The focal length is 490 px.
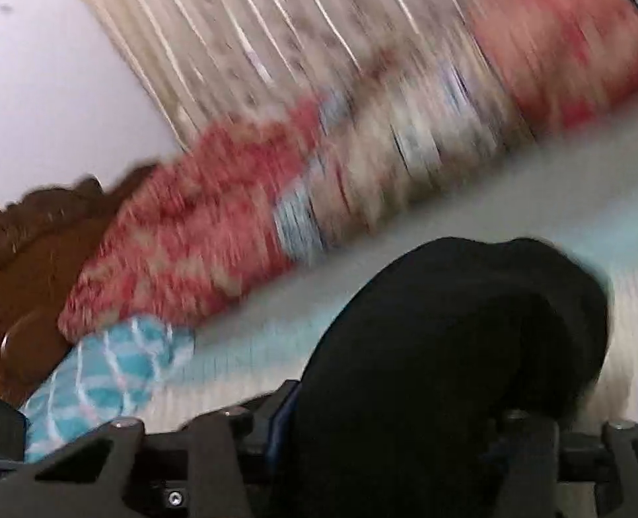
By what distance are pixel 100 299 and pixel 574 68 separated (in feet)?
3.37

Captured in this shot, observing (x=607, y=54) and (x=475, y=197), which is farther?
(x=475, y=197)

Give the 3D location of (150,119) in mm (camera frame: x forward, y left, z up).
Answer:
(1556, 577, 471)

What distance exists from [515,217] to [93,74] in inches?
57.98

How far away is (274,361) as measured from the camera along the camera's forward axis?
0.67 m

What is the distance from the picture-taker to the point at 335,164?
0.80 metres

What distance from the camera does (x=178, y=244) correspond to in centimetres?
106.8

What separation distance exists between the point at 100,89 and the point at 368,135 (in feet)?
3.71

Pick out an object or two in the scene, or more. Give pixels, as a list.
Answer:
- pants (449, 340)

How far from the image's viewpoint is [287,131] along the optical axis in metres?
1.09

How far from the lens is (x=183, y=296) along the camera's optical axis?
98.1 cm

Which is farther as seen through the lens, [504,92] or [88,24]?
[88,24]

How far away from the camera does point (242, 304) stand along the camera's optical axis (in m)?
0.94

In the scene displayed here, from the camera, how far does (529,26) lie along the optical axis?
0.56 metres

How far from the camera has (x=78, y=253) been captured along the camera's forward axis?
4.010 ft

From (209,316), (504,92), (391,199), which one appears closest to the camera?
(504,92)

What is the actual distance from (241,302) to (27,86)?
1.08 metres

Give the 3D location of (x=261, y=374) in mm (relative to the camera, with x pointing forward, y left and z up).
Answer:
(659, 80, -157)
